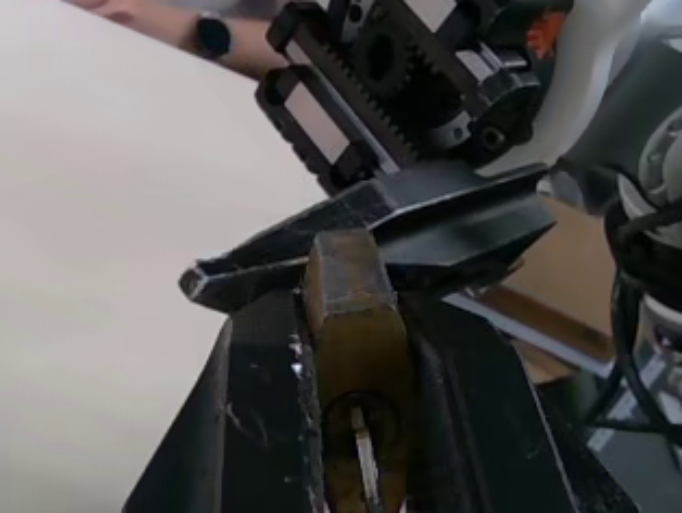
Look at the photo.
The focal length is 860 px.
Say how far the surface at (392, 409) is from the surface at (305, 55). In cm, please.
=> Around 9.3 centimeters.
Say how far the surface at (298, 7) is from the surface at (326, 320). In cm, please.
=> Around 9.9 centimeters.
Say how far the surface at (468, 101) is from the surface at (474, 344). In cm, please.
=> Around 7.5 centimeters.
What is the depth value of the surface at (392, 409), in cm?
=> Around 8.8 centimeters.
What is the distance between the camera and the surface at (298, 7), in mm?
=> Around 168 millimeters.
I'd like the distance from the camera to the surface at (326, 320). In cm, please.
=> Around 8.6 centimeters.
